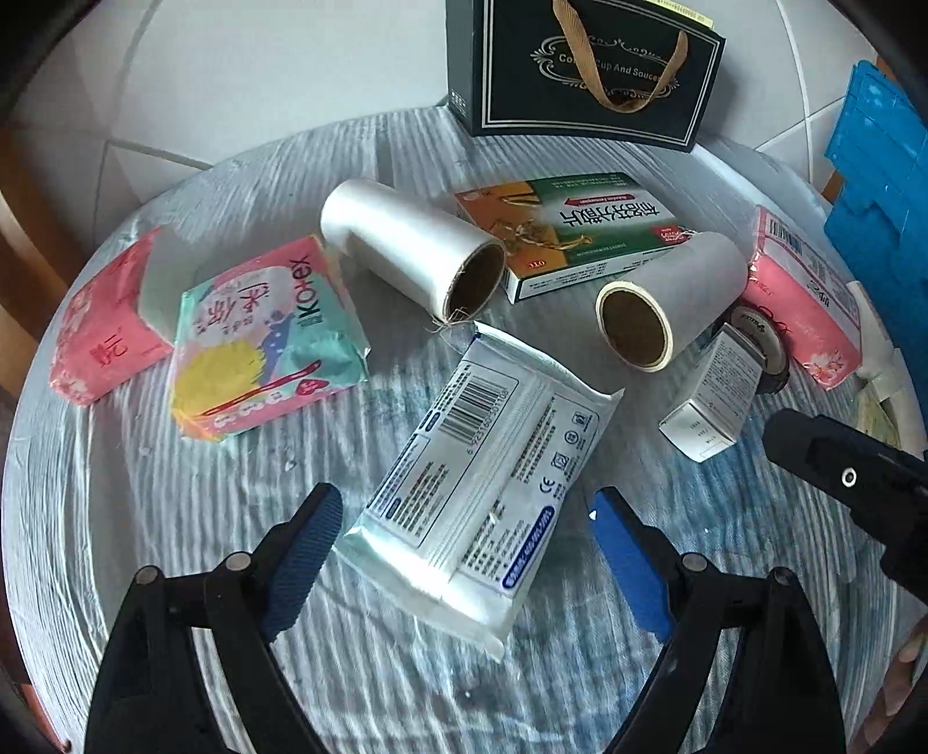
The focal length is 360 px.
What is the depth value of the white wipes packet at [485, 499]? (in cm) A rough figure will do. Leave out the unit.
12
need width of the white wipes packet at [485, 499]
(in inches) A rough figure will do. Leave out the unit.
2
